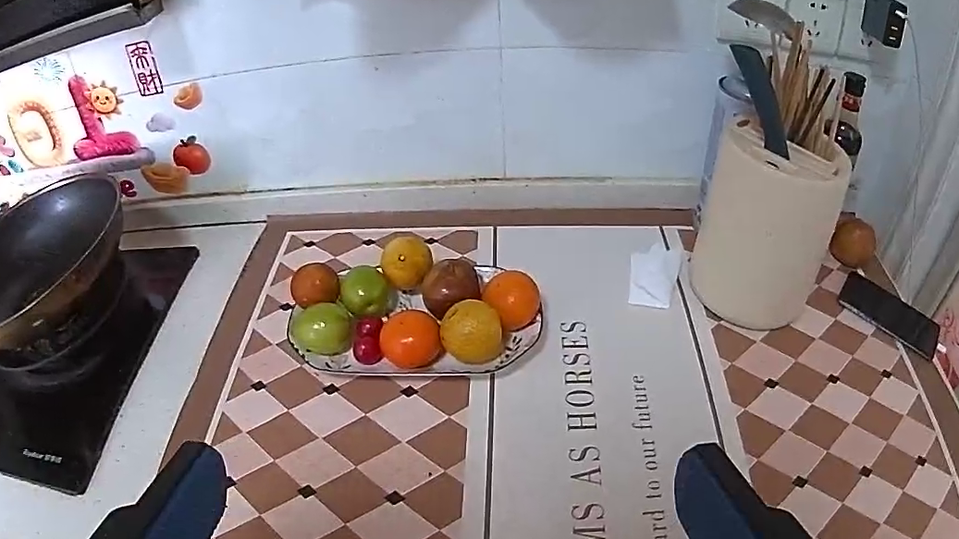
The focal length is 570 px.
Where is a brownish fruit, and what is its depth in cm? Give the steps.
Pixel: (450, 287)
Endpoints: (421, 298), (476, 271)
Size in pixels = √((476 - 421)² + (298 - 271)²) = 61 px
Physical size ≈ 6.4 cm
Distance from the camera = focal length · physical size / size in pixels = 570 · 6.4 / 61 = 59.8 cm
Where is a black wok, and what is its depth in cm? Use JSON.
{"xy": [32, 265], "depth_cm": 66.2}
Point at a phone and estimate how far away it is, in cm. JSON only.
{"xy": [888, 314], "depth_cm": 56.8}
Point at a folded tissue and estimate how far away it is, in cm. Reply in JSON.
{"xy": [654, 277], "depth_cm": 63.7}
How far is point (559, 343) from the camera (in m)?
0.602
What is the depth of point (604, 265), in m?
0.683
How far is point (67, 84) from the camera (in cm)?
65.8
